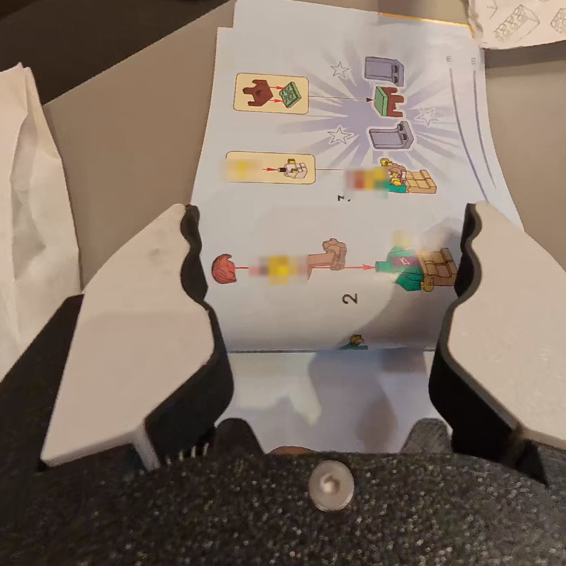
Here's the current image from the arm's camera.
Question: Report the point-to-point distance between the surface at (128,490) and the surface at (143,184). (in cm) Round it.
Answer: roughly 15 cm

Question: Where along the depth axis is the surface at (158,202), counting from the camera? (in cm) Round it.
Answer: roughly 18 cm

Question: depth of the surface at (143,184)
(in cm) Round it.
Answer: roughly 18 cm

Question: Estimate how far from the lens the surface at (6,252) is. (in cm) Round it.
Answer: roughly 14 cm

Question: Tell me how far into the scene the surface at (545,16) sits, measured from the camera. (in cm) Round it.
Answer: roughly 17 cm

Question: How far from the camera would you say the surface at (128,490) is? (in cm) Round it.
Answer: roughly 6 cm

